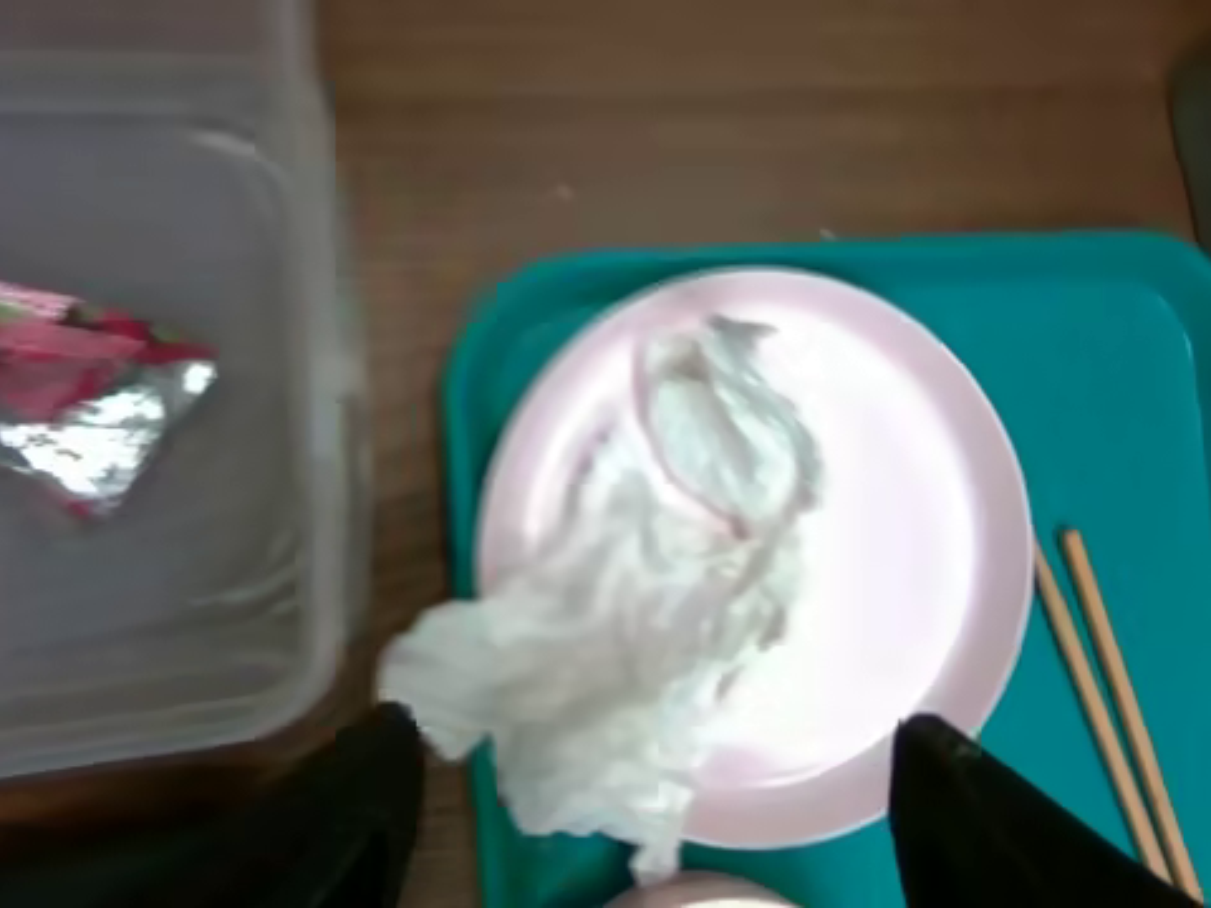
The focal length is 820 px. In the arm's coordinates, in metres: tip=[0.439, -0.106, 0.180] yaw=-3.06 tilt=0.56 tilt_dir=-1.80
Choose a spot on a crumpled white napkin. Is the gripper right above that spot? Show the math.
Crumpled white napkin: pixel (647, 593)
Spot straight below the gripper: (555, 603)
Offset right in the picture ≈ 0.029 m
Offset up in the picture ≈ 0.003 m
Picture right, in the arm's axes = (cos(yaw), sin(yaw)) = (cos(-3.06), sin(-3.06)) = (-0.997, -0.082)
Picture up, in the arm's axes = (-sin(yaw), cos(yaw)) = (0.082, -0.997)
Move = offset right · picture right + offset up · picture up = 0.029 · (-0.997, -0.082) + 0.003 · (0.082, -0.997) = (-0.029, -0.005) m
Target = tip + move = (0.439, -0.106) + (-0.029, -0.005) = (0.410, -0.111) m
Length of the move = √((-0.029)² + (-0.005)²) = 0.029 m
Lined up (within 0.02 m)? 0.029 ≥ 0.02, so no
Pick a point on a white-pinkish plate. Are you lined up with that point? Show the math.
White-pinkish plate: pixel (924, 480)
Spot straight below the gripper: (555, 603)
Offset right in the picture ≈ 0.130 m
Offset up in the picture ≈ 0.042 m
Picture right, in the arm's axes = (cos(yaw), sin(yaw)) = (cos(-3.06), sin(-3.06)) = (-0.997, -0.082)
Picture up, in the arm's axes = (-sin(yaw), cos(yaw)) = (0.082, -0.997)
Move = offset right · picture right + offset up · picture up = 0.130 · (-0.997, -0.082) + 0.042 · (0.082, -0.997) = (-0.126, -0.053) m
Target = tip + move = (0.439, -0.106) + (-0.126, -0.053) = (0.313, -0.159) m
Length of the move = √((-0.126)² + (-0.053)²) = 0.137 m
Lined up (within 0.02 m)? 0.137 ≥ 0.02, so no
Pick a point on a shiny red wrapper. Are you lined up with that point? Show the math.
Shiny red wrapper: pixel (26, 379)
Spot straight below the gripper: (555, 603)
Offset right in the picture ≈ -0.149 m
Offset up in the picture ≈ 0.063 m
Picture right, in the arm's axes = (cos(yaw), sin(yaw)) = (cos(-3.06), sin(-3.06)) = (-0.997, -0.082)
Picture up, in the arm's axes = (-sin(yaw), cos(yaw)) = (0.082, -0.997)
Move = offset right · picture right + offset up · picture up = -0.149 · (-0.997, -0.082) + 0.063 · (0.082, -0.997) = (0.154, -0.051) m
Target = tip + move = (0.439, -0.106) + (0.154, -0.051) = (0.593, -0.157) m
Length of the move = √(0.154² + (-0.051)²) = 0.162 m
Lined up (within 0.02 m)? 0.162 ≥ 0.02, so no
